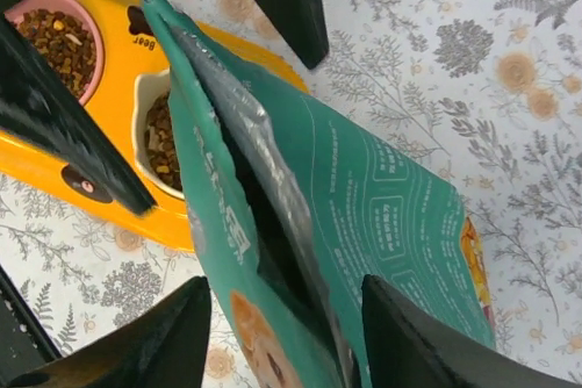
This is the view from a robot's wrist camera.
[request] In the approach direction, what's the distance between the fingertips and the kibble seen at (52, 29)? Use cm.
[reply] That'd be 35.6cm.
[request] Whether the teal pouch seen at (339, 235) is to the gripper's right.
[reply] yes
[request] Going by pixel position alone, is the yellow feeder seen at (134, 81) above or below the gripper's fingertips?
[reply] In the image, the yellow feeder seen at (134, 81) is above the gripper's fingertips.
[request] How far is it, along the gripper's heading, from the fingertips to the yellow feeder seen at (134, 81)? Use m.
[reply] 0.303m along the approach axis.
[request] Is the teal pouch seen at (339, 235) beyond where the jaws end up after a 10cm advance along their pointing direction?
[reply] no
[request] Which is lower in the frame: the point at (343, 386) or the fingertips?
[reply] In the frame, the point at (343, 386) appears lower than the fingertips.
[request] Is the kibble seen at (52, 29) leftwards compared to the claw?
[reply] yes
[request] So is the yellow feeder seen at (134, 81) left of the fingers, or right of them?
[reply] Looks like left.
